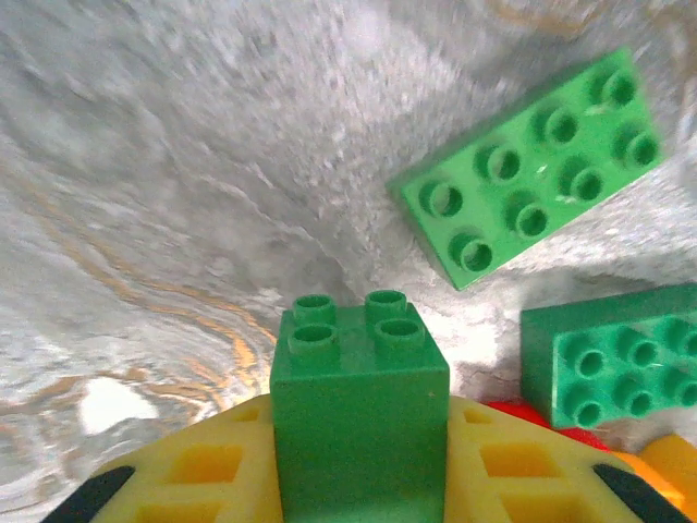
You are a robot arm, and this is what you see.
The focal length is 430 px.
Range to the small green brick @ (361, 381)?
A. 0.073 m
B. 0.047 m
A
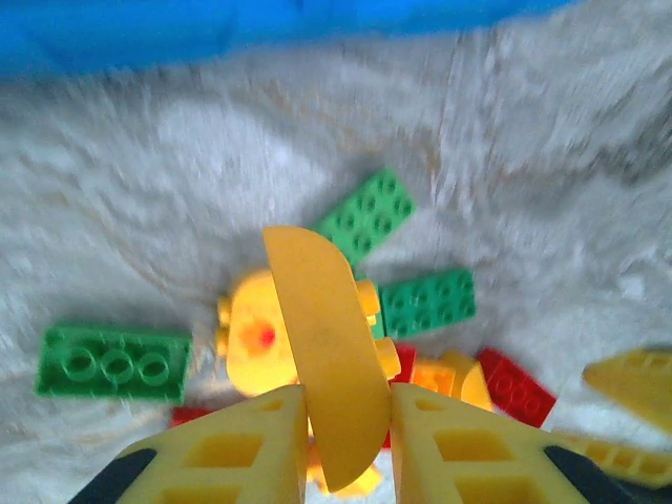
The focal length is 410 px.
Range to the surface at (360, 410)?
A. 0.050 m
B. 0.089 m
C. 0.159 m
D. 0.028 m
B
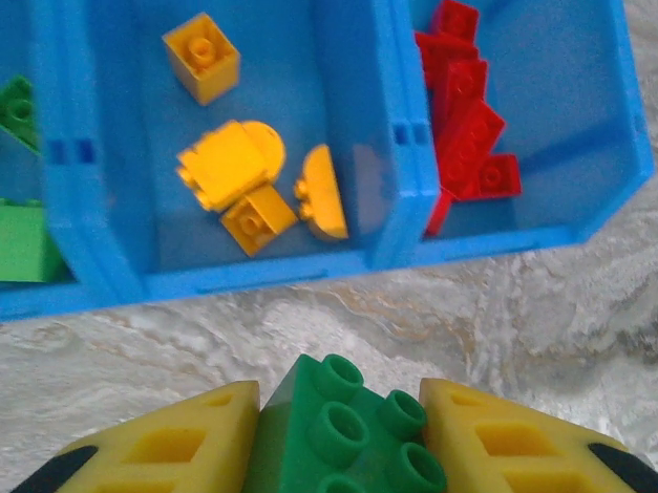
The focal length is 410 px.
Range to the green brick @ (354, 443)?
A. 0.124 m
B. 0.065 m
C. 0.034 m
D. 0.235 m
B
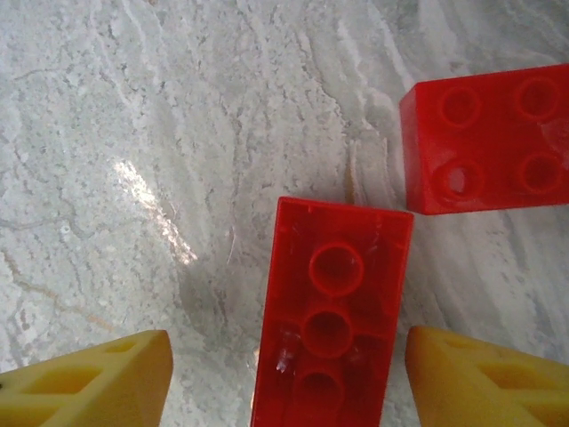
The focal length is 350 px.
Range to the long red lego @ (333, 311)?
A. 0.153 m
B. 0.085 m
B
